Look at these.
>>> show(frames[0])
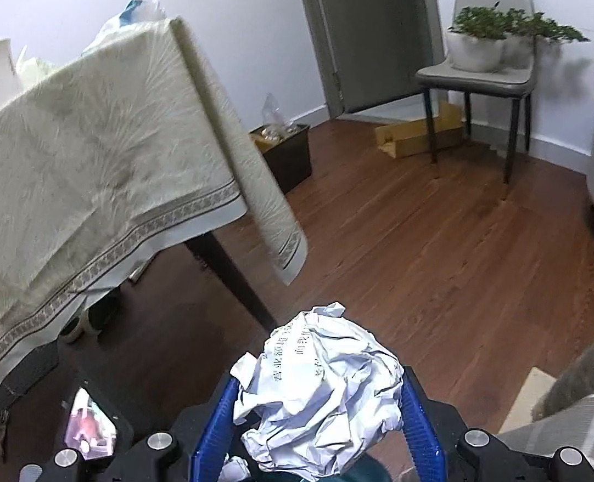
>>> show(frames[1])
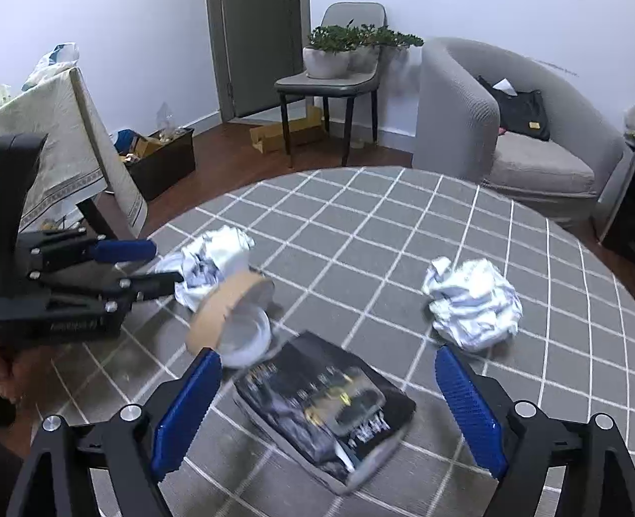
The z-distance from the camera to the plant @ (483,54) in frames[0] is 92 centimetres.
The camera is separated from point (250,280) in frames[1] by 17 centimetres.
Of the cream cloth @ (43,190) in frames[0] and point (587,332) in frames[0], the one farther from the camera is point (587,332) in frames[0].
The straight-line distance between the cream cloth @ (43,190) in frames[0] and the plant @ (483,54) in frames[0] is 126 centimetres.
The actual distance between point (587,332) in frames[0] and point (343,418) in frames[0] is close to 86 centimetres.
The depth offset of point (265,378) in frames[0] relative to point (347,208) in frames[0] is -113 centimetres.
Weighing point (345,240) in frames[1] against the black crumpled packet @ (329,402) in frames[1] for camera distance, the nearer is the black crumpled packet @ (329,402) in frames[1].
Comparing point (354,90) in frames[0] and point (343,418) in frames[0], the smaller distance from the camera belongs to point (343,418) in frames[0].
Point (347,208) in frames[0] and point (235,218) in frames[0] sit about 83 centimetres from each other.
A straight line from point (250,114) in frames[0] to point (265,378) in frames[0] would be 191 centimetres long.
